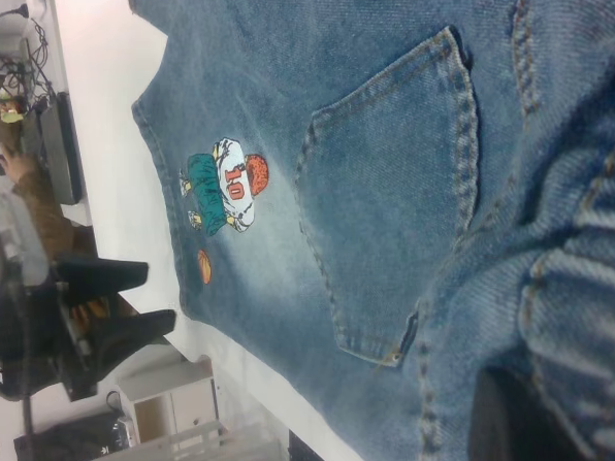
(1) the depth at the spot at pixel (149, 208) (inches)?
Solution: Roughly 23.9 in.
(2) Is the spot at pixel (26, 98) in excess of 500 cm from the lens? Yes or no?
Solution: no
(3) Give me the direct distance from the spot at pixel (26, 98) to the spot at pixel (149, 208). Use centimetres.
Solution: Somewhere around 171.4 cm.
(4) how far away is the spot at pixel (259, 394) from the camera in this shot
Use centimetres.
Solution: It's 44.5 cm away.
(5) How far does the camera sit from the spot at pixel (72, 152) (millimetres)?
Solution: It's 1564 mm away.
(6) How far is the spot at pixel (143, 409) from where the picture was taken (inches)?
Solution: 132.0 in.
